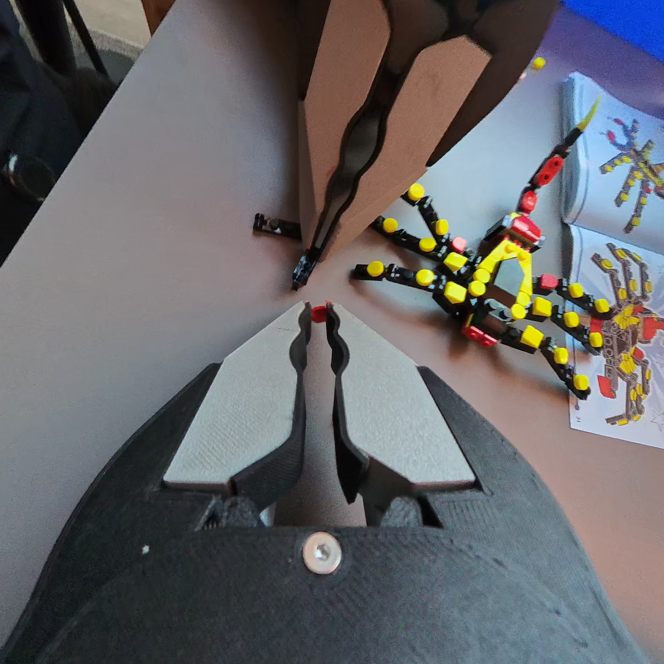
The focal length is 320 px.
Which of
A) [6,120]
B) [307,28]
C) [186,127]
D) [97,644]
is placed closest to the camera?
[97,644]

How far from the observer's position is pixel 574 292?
0.180m

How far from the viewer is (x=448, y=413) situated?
8.1 cm

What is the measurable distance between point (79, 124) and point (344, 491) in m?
0.406

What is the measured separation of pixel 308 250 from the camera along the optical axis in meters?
0.163

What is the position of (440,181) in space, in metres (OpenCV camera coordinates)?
(0.068, -0.096, 0.205)

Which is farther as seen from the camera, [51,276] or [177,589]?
[51,276]

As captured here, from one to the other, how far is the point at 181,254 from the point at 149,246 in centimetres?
1.5

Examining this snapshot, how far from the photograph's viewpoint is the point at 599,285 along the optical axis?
0.667 ft

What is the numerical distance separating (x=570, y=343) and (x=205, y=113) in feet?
0.823

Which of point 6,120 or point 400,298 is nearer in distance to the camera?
point 400,298

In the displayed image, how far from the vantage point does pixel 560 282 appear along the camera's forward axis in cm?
18.2

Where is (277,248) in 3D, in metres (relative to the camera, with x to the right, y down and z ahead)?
(-0.029, -0.045, 0.169)

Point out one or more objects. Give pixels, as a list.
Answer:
- small red stud (317, 313)

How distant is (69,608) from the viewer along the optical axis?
0.045 metres

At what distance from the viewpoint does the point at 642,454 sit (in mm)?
182

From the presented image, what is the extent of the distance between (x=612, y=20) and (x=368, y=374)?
1.345ft

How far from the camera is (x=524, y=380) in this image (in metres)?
0.179
